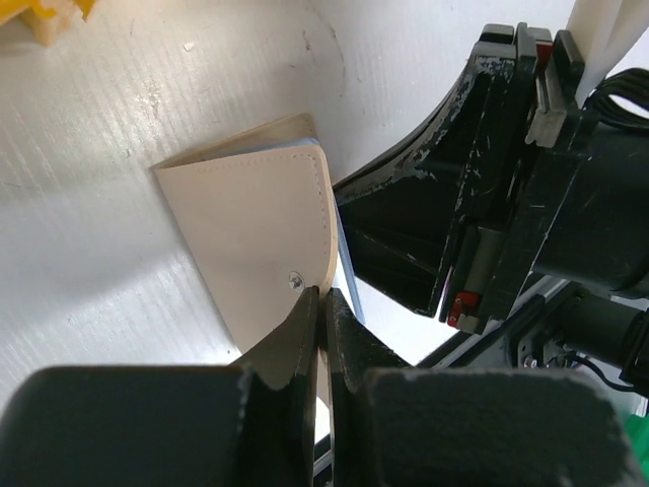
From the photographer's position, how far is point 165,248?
17.5 cm

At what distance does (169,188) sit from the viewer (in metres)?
0.16

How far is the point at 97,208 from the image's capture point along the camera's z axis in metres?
0.15

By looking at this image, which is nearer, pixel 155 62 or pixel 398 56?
pixel 155 62

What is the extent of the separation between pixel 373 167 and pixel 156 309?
0.380 feet

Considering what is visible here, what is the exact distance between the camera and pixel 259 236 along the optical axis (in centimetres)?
14.8

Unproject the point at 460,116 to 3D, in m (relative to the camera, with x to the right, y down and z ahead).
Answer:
(0.039, -0.039, 0.116)

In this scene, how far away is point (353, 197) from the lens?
0.16 metres

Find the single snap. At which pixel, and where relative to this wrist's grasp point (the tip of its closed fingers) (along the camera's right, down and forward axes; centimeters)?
(294, 276), offset (-1.1, -0.7, -0.2)

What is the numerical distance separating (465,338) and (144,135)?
285 mm

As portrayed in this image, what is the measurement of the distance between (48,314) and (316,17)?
0.17 meters

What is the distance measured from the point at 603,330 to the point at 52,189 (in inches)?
17.64

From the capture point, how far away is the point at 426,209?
15.1cm

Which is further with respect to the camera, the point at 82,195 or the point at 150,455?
the point at 82,195

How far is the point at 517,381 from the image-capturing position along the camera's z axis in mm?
33

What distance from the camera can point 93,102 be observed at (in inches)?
5.73

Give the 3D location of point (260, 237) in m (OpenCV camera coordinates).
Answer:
(-0.025, -0.004, 0.147)

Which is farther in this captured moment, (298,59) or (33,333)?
(298,59)
